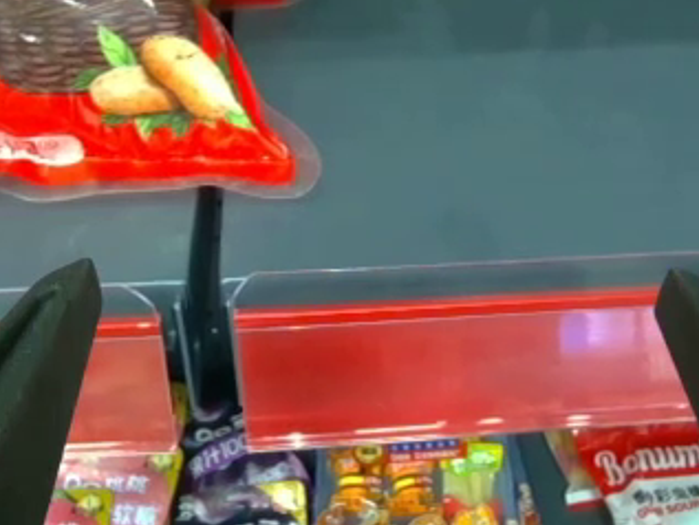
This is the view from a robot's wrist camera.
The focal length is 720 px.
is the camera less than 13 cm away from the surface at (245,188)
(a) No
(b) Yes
a
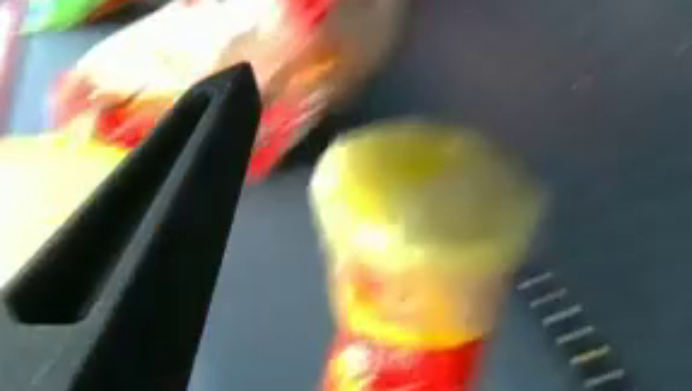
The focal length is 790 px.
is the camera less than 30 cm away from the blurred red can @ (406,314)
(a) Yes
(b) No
a
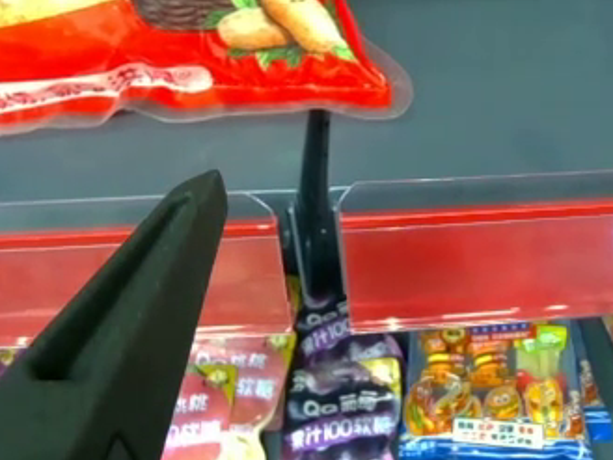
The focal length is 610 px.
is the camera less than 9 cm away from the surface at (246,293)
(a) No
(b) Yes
a
